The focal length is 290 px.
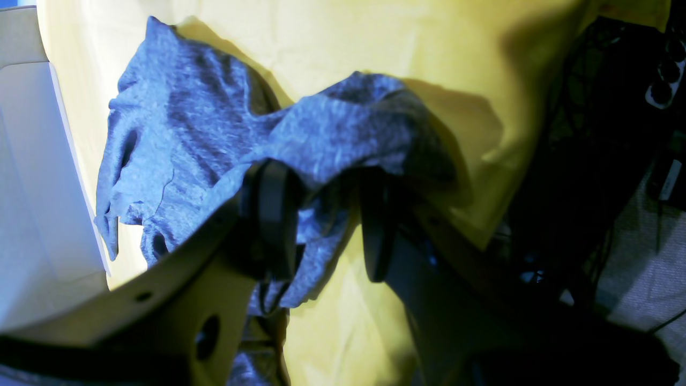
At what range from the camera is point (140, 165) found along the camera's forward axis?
0.292 metres

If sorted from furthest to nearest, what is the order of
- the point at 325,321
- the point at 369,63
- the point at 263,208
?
the point at 325,321
the point at 369,63
the point at 263,208

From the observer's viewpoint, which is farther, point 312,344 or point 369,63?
point 312,344

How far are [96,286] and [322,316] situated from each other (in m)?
0.841

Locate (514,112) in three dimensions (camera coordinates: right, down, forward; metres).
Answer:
(0.058, -0.027, 0.097)

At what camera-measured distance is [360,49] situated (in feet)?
0.386

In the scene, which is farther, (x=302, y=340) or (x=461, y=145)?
(x=302, y=340)

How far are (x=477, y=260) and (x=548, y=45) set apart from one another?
2.78 inches

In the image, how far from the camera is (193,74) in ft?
0.515

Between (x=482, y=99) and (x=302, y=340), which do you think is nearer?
(x=482, y=99)

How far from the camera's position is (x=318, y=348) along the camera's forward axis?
0.612 feet

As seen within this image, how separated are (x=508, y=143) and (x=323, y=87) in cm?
8.1

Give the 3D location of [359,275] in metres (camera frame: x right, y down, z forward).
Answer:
(0.010, 0.042, 0.152)

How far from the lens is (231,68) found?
158 mm

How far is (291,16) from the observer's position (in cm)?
13.5

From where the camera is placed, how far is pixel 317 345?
0.614 ft

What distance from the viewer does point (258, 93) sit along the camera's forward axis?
0.152 metres

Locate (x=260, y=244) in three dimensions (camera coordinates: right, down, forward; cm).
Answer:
(-2.4, 1.5, 9.0)

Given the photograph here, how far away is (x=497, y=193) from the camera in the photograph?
0.110 meters

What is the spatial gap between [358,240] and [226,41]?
0.137m

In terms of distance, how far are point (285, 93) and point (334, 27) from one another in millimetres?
43

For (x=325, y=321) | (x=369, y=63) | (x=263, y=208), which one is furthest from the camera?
(x=325, y=321)

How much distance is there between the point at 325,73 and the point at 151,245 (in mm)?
281
